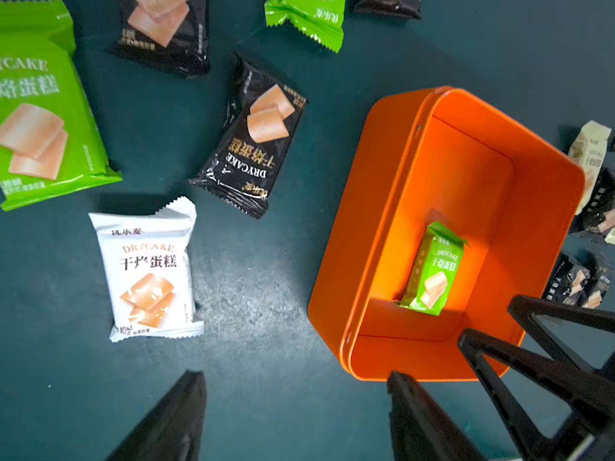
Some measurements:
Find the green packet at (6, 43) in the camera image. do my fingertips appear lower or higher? Lower.
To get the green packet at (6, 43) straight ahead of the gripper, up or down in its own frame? up
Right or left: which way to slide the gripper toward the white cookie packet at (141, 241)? left
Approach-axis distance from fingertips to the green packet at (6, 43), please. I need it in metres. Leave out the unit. 0.087
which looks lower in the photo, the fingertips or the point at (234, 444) The point at (234, 444).
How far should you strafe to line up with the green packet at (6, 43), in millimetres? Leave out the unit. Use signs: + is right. -128
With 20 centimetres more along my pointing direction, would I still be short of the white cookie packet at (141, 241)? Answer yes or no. No.
